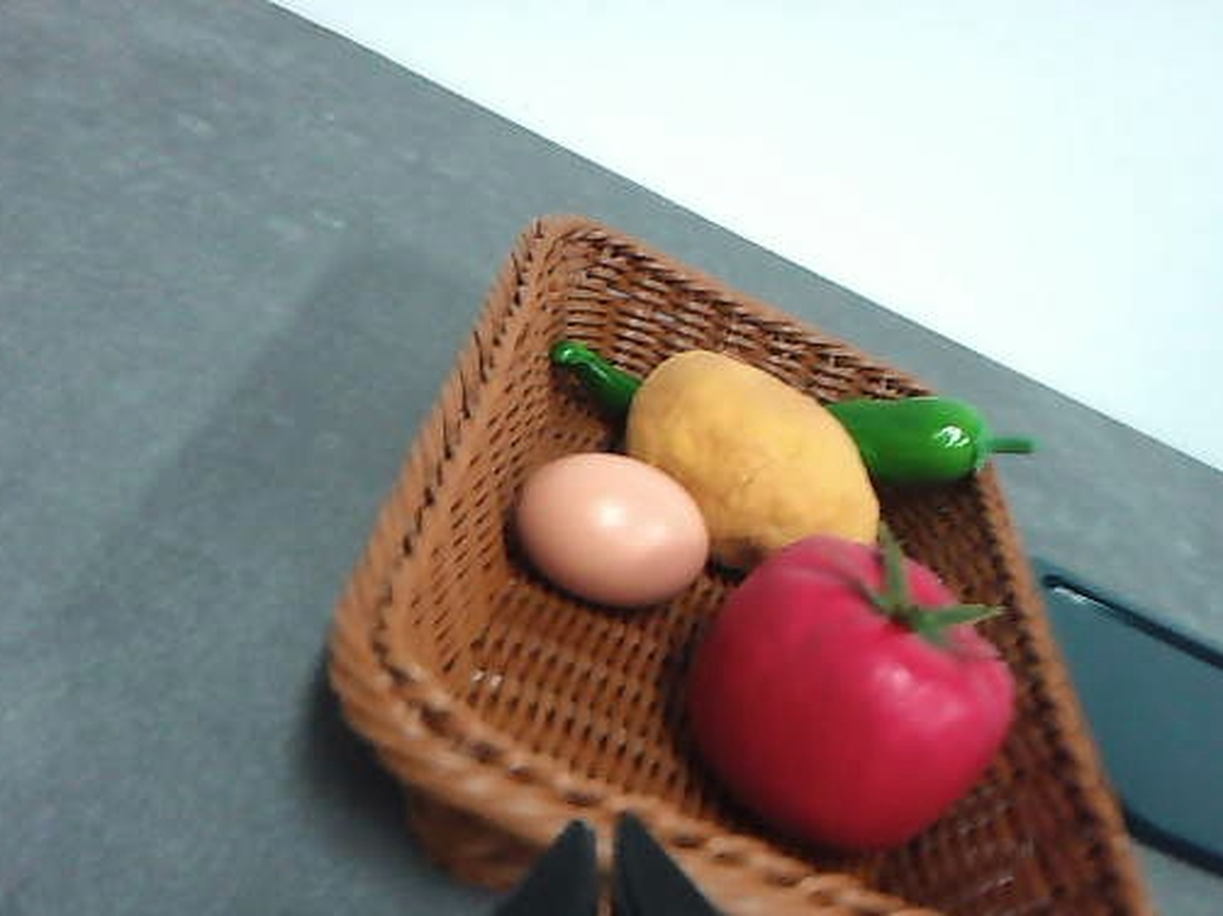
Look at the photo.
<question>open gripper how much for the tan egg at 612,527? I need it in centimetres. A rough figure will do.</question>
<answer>Around 6 centimetres</answer>
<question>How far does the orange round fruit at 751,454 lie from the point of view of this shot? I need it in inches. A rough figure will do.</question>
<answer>Around 14 inches</answer>
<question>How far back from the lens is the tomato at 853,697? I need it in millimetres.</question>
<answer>Around 257 millimetres</answer>
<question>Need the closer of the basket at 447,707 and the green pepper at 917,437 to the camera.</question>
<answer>The basket</answer>
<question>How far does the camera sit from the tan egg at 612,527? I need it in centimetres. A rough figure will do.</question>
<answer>Around 31 centimetres</answer>
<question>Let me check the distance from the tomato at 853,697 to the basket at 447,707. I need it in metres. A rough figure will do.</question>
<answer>Around 0.10 metres</answer>
